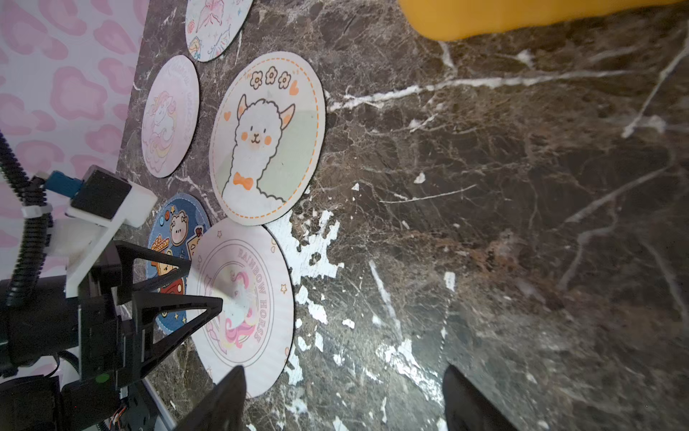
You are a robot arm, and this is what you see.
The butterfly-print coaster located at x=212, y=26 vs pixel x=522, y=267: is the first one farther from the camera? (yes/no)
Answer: Yes
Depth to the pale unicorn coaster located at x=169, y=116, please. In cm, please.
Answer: Approximately 37.3 cm
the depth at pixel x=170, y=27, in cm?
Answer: Approximately 40.1 cm
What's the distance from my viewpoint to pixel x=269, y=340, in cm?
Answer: Approximately 23.6 cm
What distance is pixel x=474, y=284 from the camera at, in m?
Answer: Approximately 0.153 m
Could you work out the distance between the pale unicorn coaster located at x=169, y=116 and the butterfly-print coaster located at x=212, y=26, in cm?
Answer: Approximately 14.0 cm
